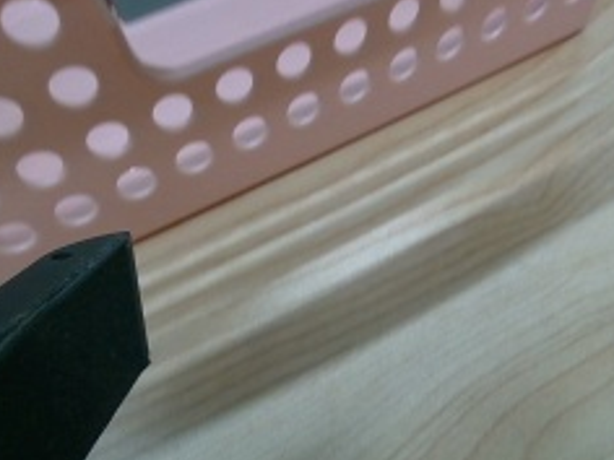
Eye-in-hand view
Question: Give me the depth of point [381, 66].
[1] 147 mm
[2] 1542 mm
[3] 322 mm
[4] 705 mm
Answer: 1

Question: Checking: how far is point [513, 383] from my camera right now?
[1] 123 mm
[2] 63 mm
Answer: 1

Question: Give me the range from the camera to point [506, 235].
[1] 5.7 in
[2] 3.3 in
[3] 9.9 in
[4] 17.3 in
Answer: 1

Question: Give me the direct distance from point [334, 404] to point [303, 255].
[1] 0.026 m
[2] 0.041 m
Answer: 2

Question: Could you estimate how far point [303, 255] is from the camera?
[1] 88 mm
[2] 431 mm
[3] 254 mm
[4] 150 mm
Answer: 4

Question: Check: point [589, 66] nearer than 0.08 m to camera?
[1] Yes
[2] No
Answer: 2

